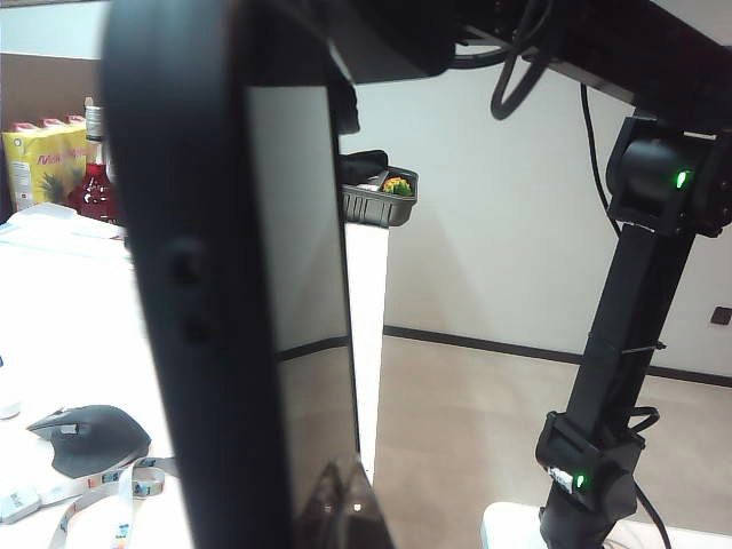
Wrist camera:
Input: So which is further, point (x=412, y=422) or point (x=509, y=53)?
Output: point (x=412, y=422)
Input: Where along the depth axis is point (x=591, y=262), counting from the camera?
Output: approx. 7.3 feet
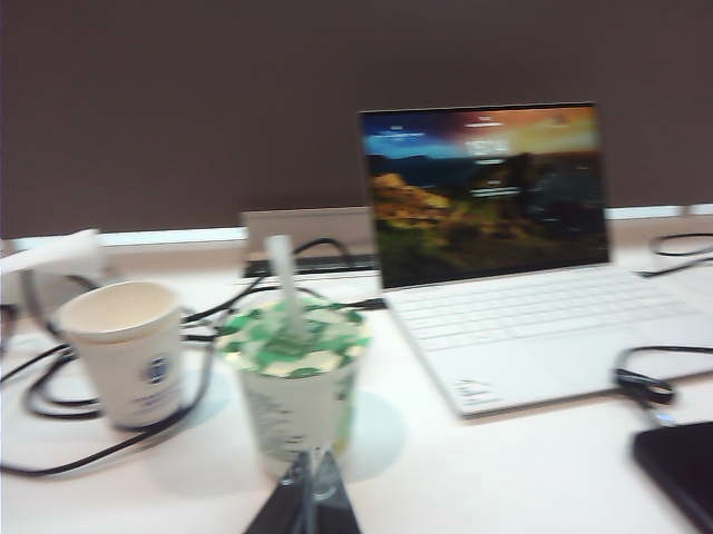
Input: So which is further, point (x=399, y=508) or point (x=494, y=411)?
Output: point (x=494, y=411)
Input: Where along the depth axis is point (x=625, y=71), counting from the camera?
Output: approx. 2.3 feet
